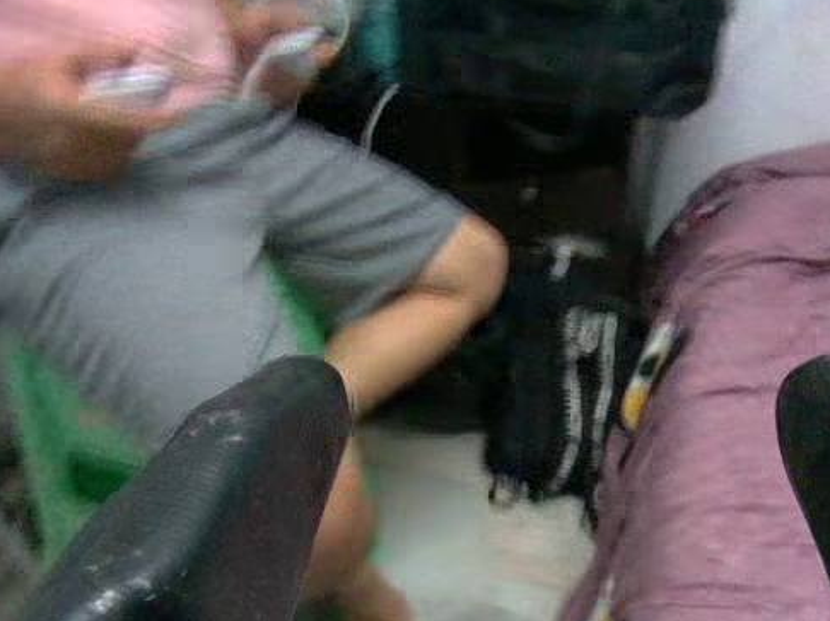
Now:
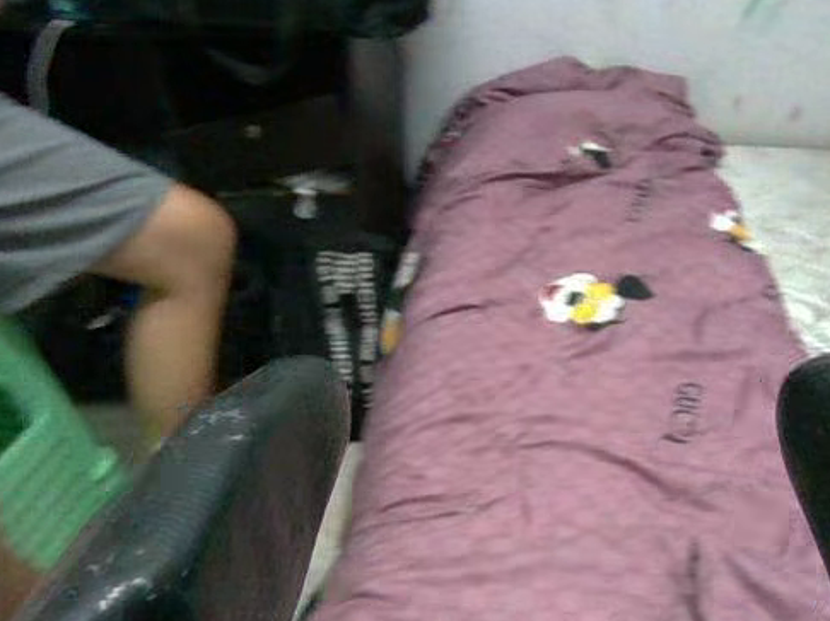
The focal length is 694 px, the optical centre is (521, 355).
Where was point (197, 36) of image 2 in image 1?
[501, 108]
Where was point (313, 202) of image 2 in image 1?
[568, 263]
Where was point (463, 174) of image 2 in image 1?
[723, 252]
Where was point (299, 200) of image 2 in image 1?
[557, 260]
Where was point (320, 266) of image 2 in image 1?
[567, 324]
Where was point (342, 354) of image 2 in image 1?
[575, 410]
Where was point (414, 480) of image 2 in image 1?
[711, 563]
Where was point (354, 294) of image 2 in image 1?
[595, 354]
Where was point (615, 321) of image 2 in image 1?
out of view
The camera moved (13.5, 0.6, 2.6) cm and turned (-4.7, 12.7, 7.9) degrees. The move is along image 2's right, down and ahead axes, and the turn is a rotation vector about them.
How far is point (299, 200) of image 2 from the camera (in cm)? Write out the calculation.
In image 1: (557, 260)
Lens distortion: small
With the camera's turn undone = (557, 260) rotated by (4.7, -12.7, -7.9) degrees = (384, 206)
Disparity in x = 384 − 299 = 85 px
Pixels from centre = 384 − 521 = -137 px
Depth = (focal length × move right − pixels from centre × move ahead) ÷ disparity = (694 × 13.5 − (-137) × 2.6) ÷ 85 = (9369 − (-356.2)) ÷ 85 = 9725.2 ÷ 85 = 114.4 cm
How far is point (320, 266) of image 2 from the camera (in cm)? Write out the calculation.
In image 1: (567, 324)
Lens distortion: small
With the camera's turn undone = (567, 324) rotated by (4.7, -12.7, -7.9) degrees = (404, 271)
Disparity in x = 404 − 320 = 84 px
Pixels from centre = 404 − 521 = -117 px
Depth = (focal length × move right − pixels from centre × move ahead) ÷ disparity = (694 × 13.5 − (-117) × 2.6) ÷ 84 = (9369 − (-304.2)) ÷ 84 = 9673.2 ÷ 84 = 115.2 cm
